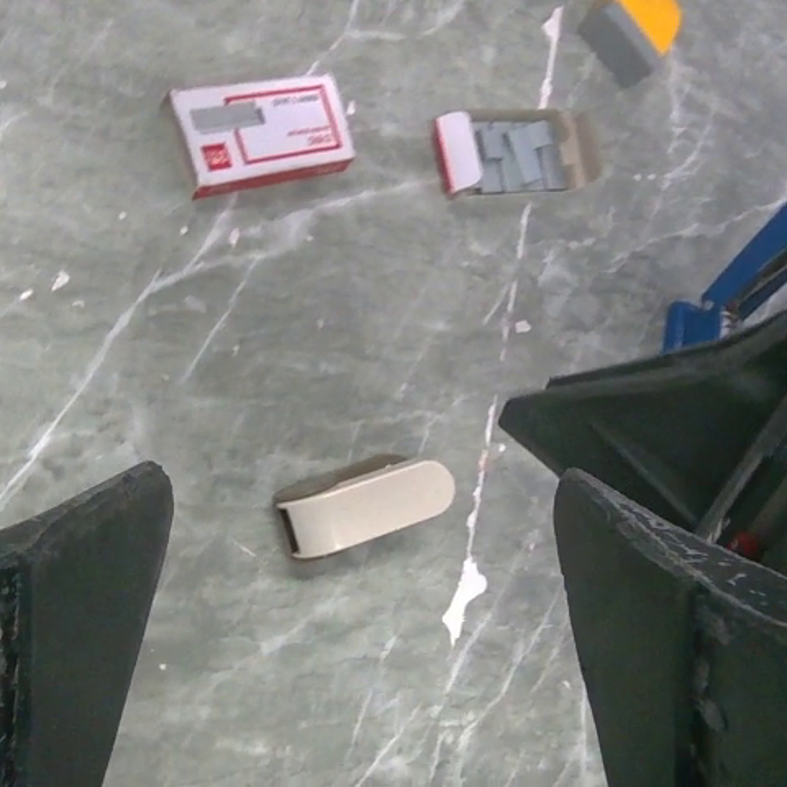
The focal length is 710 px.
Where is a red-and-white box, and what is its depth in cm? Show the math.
Location: (266, 135)
Opposite edges: (251, 82), (271, 185)
Size in the image = √((271 − 251)² + (185 − 82)²) = 105 px
Real size ≈ 4.1 cm
Depth = focal length × real size / size in the image = 710 × 4.1 / 105 = 27.7 cm
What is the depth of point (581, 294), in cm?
36.6
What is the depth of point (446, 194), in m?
0.331
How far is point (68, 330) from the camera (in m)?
0.254
